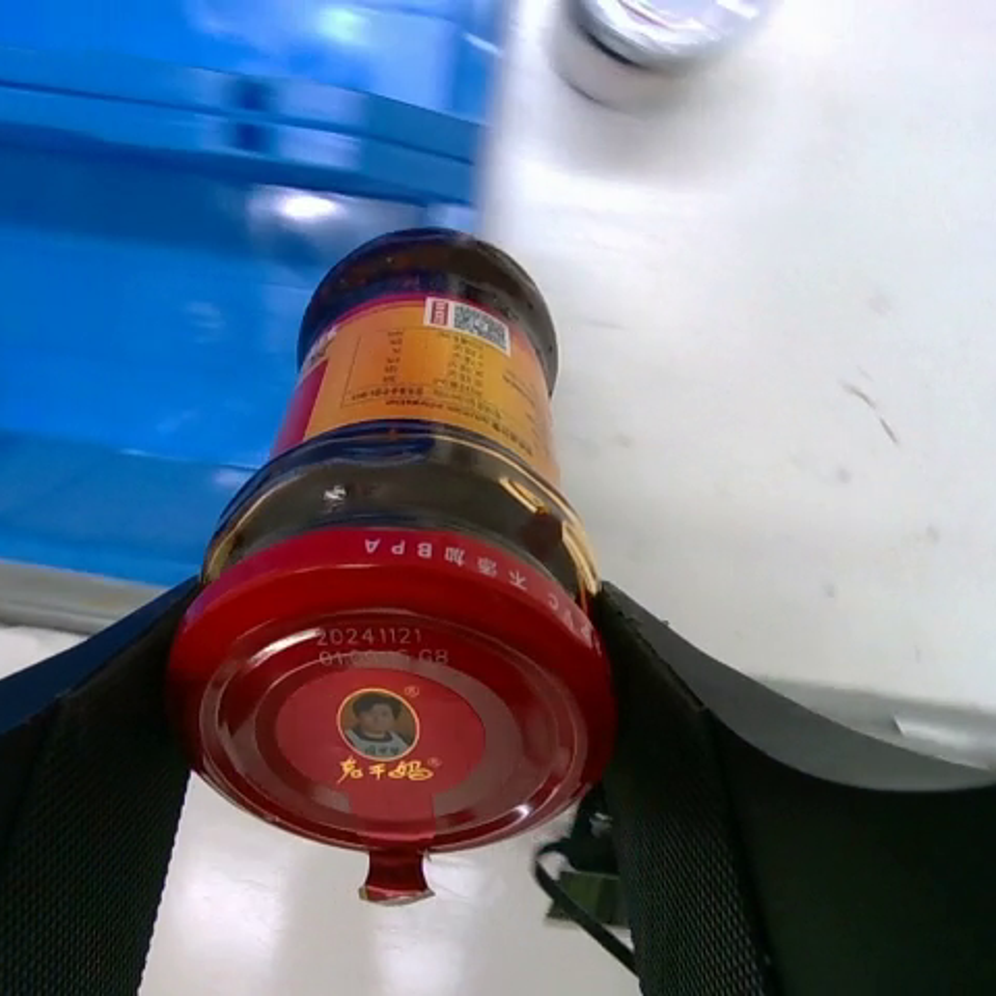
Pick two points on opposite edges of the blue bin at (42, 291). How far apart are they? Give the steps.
True size ≈ 15.0 cm
Edge pixels: (52, 565), (127, 104)
Size in pixels = sqrt((127 - 52)^2 + (565 - 104)^2) = 467 px
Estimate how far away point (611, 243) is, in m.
0.337
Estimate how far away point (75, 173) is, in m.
0.341
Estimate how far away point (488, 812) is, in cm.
12.2
